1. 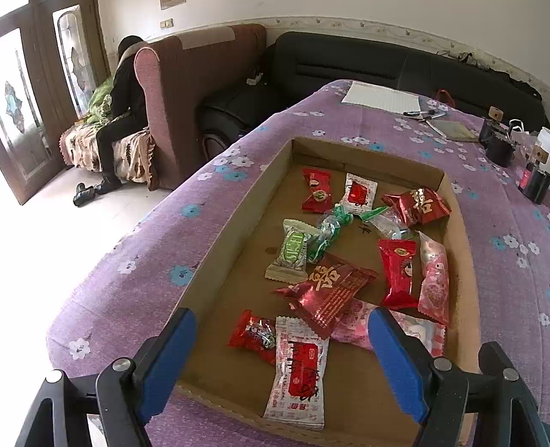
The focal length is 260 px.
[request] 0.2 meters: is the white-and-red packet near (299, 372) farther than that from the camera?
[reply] no
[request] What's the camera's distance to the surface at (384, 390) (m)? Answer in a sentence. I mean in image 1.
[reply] Along the camera's viewing axis, the surface at (384, 390) is 0.143 meters out.
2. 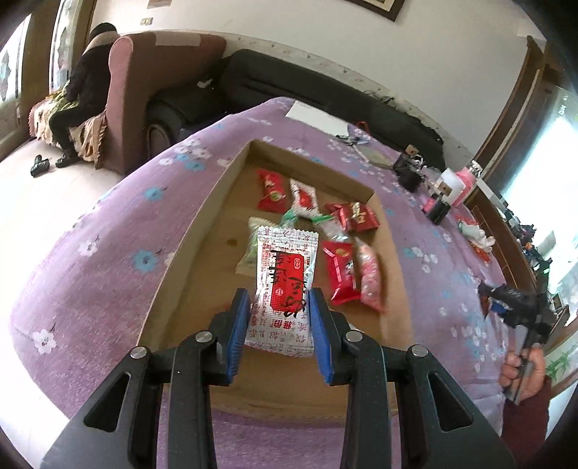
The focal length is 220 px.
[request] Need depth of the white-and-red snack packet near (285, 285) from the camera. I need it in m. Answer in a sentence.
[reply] The camera sees the white-and-red snack packet near (285, 285) at a depth of 0.121 meters.
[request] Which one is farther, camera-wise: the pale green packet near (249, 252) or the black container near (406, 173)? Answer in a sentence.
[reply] Measured from the camera, the farther of the pale green packet near (249, 252) and the black container near (406, 173) is the black container.
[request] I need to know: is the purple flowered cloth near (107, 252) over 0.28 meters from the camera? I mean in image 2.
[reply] no
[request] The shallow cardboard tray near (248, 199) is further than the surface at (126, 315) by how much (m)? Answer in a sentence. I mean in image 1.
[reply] The front-to-back separation from the surface at (126, 315) back to the shallow cardboard tray near (248, 199) is 0.060 meters.
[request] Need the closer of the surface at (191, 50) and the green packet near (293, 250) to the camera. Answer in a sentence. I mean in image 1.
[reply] Checking the surface at (191, 50) against the green packet near (293, 250), the one with less depth is the green packet near (293, 250).
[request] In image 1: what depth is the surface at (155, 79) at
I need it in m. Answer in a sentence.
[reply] The camera sees the surface at (155, 79) at a depth of 1.024 meters.
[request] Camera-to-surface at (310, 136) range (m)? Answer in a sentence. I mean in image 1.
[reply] From the look of it, the surface at (310, 136) is 0.400 meters from the camera.
